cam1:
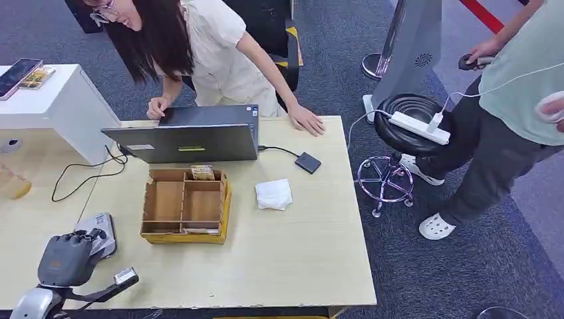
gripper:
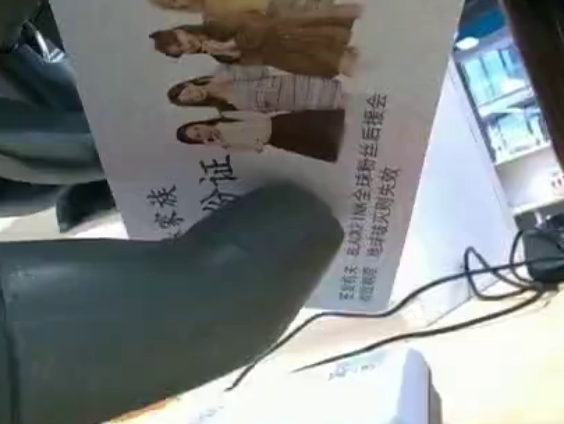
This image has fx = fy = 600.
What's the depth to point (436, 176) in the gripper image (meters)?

about 0.458 m

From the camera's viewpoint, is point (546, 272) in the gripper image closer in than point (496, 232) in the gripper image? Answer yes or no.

yes

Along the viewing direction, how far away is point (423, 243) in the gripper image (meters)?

about 0.421 m

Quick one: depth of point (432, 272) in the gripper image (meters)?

about 0.417 m

